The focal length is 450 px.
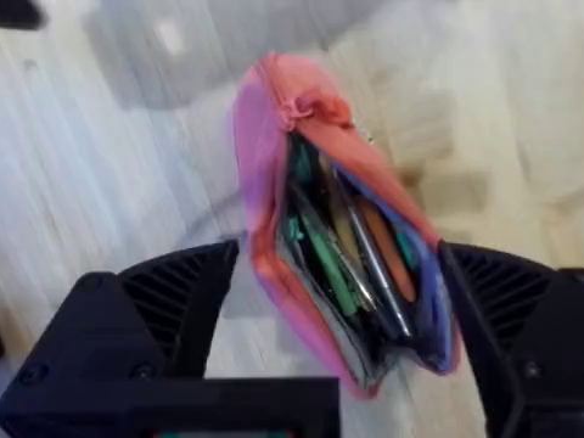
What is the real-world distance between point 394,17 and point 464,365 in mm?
265

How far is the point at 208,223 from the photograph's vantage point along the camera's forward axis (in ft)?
1.098

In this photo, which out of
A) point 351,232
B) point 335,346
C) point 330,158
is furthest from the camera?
point 351,232

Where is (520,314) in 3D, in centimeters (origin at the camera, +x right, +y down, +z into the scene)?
(6.7, 2.8, 12.6)

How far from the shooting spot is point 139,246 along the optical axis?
0.340 meters

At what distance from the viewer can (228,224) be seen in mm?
334

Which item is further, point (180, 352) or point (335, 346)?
point (335, 346)

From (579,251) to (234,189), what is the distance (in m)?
0.264

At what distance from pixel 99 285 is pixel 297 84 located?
140mm

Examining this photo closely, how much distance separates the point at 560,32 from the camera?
11.61 inches

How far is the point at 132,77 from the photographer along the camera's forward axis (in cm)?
32.1

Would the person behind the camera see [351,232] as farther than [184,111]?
No

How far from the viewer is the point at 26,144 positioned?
1.096 ft

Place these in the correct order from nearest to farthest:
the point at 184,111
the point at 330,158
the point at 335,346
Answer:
the point at 330,158
the point at 335,346
the point at 184,111

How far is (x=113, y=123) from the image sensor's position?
1.074 feet

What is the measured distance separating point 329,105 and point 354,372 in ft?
0.511

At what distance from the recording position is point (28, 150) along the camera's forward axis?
0.334 meters

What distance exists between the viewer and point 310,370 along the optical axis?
1.139 feet

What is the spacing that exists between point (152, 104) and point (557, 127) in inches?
11.47

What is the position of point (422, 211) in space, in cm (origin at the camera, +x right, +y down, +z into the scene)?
(9.7, -0.6, 32.2)

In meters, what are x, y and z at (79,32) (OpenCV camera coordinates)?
(-0.145, -0.129, 0.318)

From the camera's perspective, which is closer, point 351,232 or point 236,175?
point 351,232
